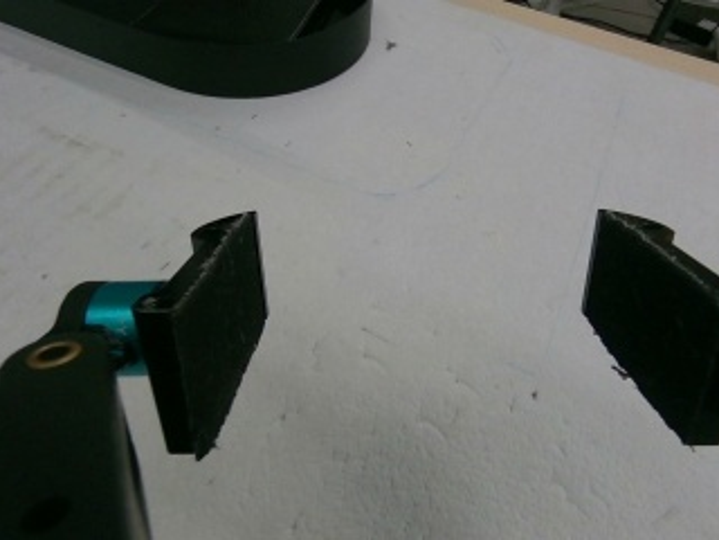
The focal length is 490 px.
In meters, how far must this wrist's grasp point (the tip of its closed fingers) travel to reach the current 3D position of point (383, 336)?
0.066

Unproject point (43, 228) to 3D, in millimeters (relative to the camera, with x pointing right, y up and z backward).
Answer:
(-128, 17, -204)

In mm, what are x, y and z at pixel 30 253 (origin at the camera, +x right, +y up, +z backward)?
(-128, 7, -196)

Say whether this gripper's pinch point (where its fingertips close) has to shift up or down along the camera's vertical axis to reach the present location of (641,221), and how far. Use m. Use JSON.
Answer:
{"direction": "up", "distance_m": 0.019}

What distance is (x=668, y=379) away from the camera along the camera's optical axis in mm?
84

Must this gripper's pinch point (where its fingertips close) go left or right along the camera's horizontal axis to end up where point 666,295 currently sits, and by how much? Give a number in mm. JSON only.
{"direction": "right", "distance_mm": 40}

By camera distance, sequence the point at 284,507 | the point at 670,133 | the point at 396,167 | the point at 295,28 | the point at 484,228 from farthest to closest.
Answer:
the point at 295,28 > the point at 670,133 > the point at 396,167 > the point at 484,228 > the point at 284,507

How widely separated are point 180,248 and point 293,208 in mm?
49

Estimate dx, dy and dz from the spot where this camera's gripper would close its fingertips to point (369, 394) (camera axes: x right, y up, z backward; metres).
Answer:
(-0.011, -0.033, -0.050)

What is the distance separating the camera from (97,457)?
0.054 metres

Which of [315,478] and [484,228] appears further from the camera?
[484,228]

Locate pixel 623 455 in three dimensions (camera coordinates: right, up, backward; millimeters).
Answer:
(84, -59, -150)

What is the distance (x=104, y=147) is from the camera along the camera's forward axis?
0.772 feet

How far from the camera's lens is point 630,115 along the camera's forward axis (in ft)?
0.871

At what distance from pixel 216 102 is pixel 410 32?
135 millimetres

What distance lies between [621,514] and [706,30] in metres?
1.862

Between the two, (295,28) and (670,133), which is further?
(295,28)

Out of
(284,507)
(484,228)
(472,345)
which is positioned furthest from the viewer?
(484,228)

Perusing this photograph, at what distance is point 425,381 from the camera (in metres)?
0.165

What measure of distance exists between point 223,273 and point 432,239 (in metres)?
0.126

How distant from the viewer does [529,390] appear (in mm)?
163

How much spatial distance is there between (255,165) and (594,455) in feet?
0.596

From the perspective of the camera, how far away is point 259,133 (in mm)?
244

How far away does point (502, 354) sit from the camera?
0.563 feet

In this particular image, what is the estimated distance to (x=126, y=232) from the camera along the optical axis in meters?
0.203

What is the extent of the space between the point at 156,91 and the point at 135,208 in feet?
0.285
